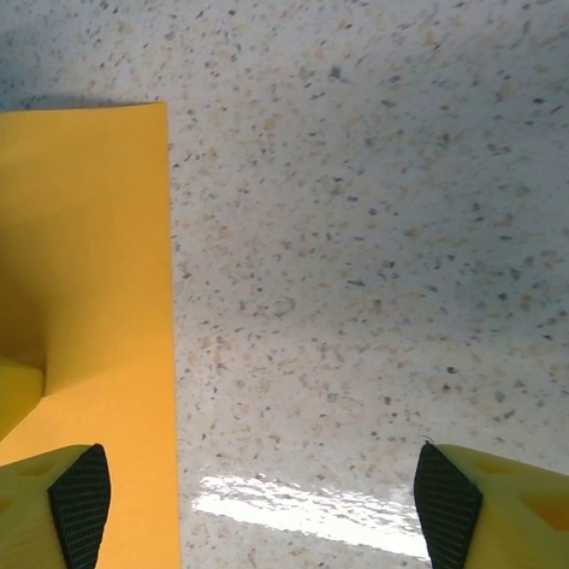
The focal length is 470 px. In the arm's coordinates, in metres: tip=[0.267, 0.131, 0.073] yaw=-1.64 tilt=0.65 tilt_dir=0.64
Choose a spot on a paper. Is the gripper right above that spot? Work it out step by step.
Paper: at (72, 183)
Spot straight below the gripper: (351, 403)
Error right in the picture ≈ -0.119 m
Error up in the picture ≈ 0.084 m
Picture right, in the arm's axes = (cos(yaw), sin(yaw)) = (cos(-1.64), sin(-1.64)) = (-0.069, -0.998)
Picture up, in the arm's axes = (-sin(yaw), cos(yaw)) = (0.998, -0.069)
Move = error right × picture right + error up × picture up = -0.119 × (-0.069, -0.998) + 0.084 × (0.998, -0.069) = (0.092, 0.113) m
Target = tip + move = (0.267, 0.131) + (0.092, 0.113) = (0.359, 0.244) m
Length of the move = √(0.092² + 0.113²) = 0.146 m
Lined up (within 0.02 m)? 0.146 ≥ 0.02, so no
